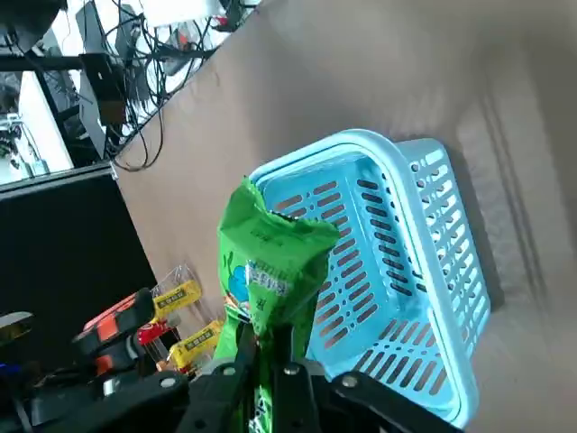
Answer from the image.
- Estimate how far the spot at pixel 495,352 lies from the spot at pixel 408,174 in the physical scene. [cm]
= 33.8
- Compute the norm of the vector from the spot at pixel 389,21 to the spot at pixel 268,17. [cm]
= 22.3
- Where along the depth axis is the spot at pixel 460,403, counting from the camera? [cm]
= 32.5
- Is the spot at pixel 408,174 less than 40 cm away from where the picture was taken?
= Yes.
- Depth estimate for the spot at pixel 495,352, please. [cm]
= 47.5
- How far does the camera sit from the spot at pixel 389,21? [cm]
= 43.4
